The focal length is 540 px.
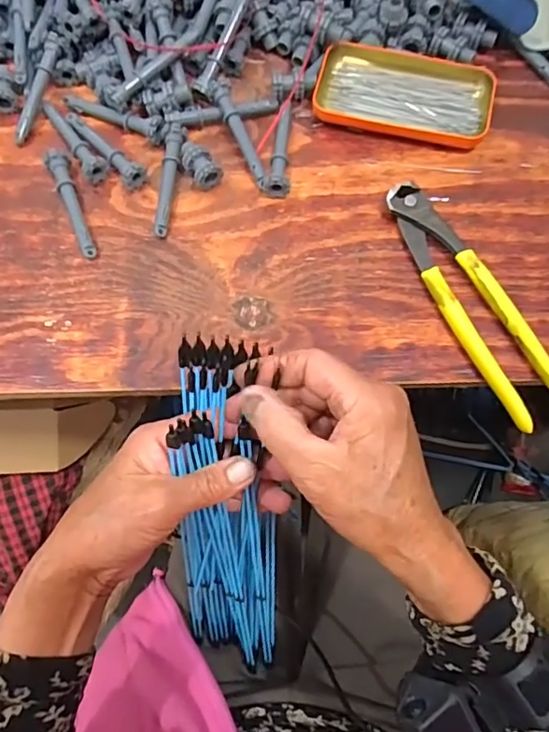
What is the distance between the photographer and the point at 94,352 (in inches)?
15.89

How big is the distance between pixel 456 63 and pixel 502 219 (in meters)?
0.152

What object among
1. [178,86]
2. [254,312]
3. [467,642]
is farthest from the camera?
[178,86]

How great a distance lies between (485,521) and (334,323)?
725 millimetres

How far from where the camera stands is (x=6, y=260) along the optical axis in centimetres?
43.0

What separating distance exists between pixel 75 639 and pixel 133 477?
10.5 cm

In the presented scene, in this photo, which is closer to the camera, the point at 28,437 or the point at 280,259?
the point at 280,259

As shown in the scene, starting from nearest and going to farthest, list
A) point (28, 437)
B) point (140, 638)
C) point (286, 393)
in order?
point (286, 393) < point (140, 638) < point (28, 437)

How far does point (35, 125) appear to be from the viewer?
469 millimetres

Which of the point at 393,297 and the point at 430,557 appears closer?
the point at 430,557

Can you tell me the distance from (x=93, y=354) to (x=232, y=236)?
14.1 cm

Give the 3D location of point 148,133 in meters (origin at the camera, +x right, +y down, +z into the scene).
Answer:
(-0.105, -0.195, 0.455)

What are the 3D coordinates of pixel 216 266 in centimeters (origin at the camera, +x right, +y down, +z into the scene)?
(-4.6, -7.8, 42.5)

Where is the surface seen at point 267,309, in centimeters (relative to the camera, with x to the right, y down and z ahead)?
(-0.5, -4.3, 41.2)

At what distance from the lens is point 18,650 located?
0.301 meters

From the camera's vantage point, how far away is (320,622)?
0.571 m

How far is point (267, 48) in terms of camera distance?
0.495 m

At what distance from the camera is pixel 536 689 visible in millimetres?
273

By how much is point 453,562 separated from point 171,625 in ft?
1.056

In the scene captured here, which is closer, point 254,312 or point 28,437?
point 254,312

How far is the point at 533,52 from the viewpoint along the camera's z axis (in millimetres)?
482

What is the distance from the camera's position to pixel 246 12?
0.471 meters

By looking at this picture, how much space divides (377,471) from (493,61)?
427 millimetres
